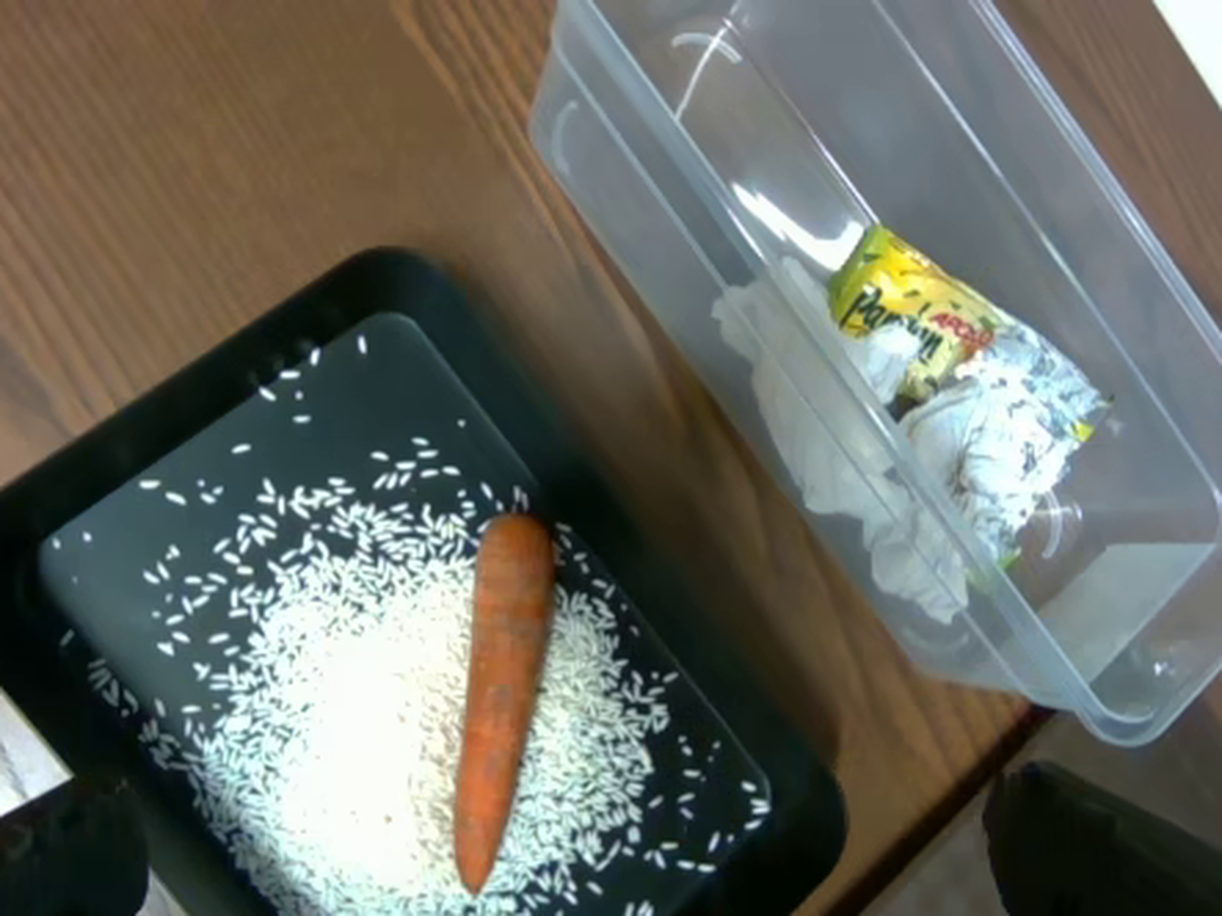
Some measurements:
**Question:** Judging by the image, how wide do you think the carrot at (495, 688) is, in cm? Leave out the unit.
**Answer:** 2.3

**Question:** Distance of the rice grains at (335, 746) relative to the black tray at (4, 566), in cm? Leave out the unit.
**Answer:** 12.3

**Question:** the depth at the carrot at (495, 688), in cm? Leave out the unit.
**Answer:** 30.9

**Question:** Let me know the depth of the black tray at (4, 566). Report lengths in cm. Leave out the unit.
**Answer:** 29.0

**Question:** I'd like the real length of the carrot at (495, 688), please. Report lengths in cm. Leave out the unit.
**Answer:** 12.8

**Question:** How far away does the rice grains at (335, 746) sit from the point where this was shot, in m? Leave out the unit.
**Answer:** 0.314

